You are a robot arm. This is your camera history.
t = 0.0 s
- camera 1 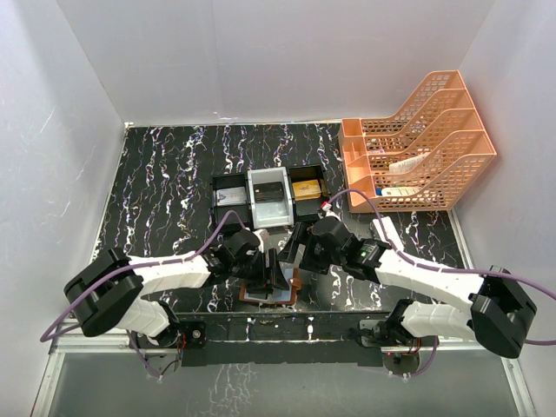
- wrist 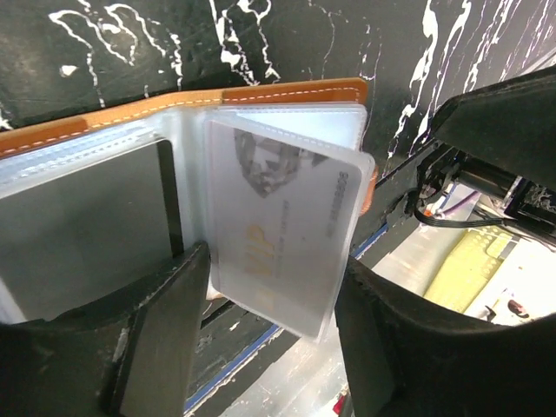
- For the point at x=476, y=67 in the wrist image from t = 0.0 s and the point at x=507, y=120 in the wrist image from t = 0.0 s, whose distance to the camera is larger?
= point at x=476, y=67 in the wrist image from t = 0.0 s
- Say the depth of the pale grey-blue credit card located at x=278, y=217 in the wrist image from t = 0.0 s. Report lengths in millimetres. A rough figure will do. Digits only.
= 114
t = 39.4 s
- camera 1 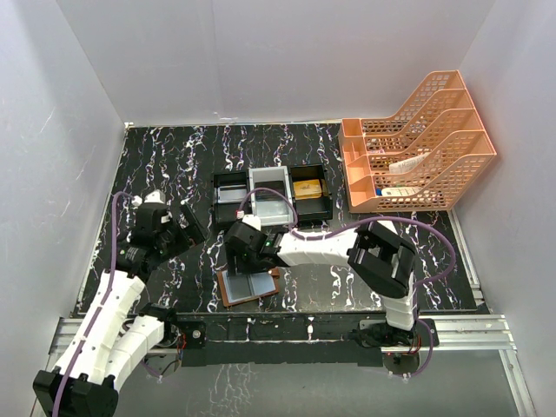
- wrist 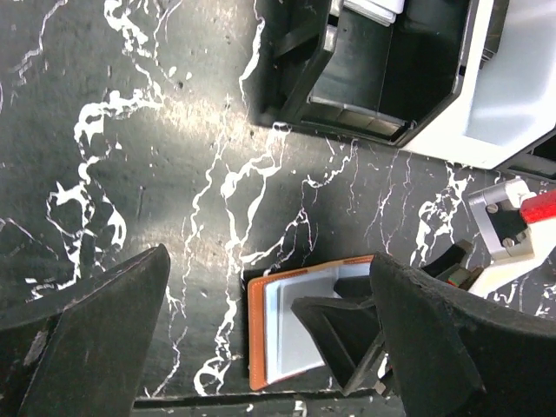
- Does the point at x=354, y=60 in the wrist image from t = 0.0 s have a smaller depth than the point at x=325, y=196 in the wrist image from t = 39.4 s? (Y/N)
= Y
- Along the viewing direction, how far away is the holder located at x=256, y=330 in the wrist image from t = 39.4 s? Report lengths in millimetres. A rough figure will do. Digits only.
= 295
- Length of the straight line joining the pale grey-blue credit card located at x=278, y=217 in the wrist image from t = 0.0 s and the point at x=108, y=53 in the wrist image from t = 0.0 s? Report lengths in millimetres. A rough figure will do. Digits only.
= 68
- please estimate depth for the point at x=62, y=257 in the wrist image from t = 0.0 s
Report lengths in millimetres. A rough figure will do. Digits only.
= 96
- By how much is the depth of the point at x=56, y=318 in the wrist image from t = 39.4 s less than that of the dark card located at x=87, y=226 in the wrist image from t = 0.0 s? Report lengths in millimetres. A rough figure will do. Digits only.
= 25
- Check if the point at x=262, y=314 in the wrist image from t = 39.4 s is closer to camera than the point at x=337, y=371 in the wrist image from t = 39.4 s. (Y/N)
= N
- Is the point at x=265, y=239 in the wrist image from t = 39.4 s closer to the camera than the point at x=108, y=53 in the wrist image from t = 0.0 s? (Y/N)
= N
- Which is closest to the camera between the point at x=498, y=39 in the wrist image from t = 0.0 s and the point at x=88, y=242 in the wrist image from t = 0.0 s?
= point at x=88, y=242 in the wrist image from t = 0.0 s
